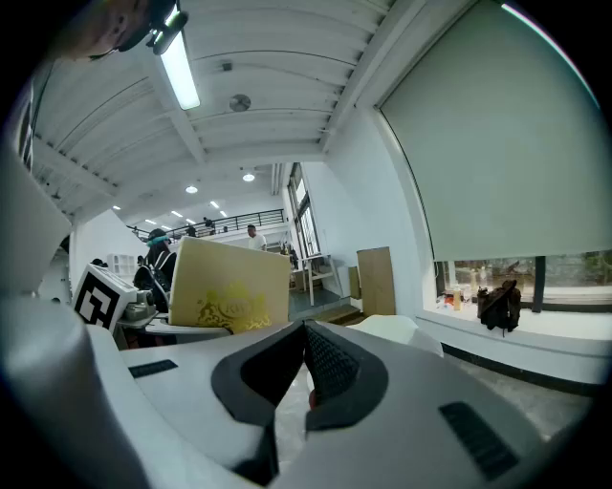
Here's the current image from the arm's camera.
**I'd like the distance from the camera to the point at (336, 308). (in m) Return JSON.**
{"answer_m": 2.047}

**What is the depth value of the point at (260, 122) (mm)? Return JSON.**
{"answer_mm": 1491}

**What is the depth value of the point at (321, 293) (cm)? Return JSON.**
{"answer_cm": 268.1}

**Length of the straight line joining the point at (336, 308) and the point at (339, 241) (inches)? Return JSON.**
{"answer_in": 43.7}

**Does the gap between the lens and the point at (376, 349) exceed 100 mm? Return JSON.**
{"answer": false}

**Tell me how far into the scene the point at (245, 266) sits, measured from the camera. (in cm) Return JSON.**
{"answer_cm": 19.7}

